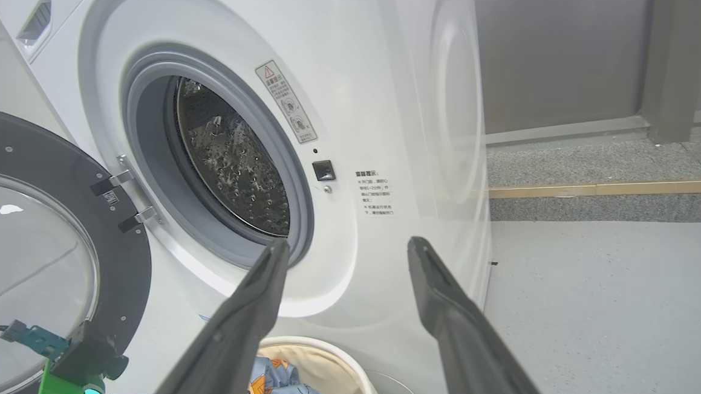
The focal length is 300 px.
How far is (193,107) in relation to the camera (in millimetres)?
488

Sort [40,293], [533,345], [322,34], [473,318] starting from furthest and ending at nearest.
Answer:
1. [533,345]
2. [40,293]
3. [322,34]
4. [473,318]

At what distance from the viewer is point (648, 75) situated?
808 millimetres

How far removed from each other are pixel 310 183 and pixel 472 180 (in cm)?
29.3

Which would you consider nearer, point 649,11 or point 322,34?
point 322,34

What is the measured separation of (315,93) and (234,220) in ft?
1.244

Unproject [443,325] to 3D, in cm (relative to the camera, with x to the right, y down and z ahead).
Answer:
(2.4, 3.3, 7.5)

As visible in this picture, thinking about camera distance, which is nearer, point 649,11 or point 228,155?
point 228,155

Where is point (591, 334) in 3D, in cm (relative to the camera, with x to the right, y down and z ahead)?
(45.1, 25.8, 54.0)

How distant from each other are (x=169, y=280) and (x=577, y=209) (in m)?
1.038

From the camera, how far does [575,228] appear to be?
0.789m

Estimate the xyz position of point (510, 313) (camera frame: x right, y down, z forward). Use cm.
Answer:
(33.7, 24.7, 62.3)

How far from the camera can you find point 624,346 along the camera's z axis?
1.651 feet

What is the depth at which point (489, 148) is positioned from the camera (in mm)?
1037

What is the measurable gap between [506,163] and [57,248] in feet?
3.516

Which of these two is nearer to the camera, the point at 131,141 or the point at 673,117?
the point at 131,141

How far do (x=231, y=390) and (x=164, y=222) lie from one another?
565 millimetres

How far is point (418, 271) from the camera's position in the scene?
3.52 inches

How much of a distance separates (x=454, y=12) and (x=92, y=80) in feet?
1.649

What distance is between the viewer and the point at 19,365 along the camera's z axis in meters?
0.353

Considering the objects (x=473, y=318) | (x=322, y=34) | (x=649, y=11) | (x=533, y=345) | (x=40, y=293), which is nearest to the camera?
(x=473, y=318)

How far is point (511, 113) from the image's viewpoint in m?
1.007

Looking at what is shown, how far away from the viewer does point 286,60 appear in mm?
243
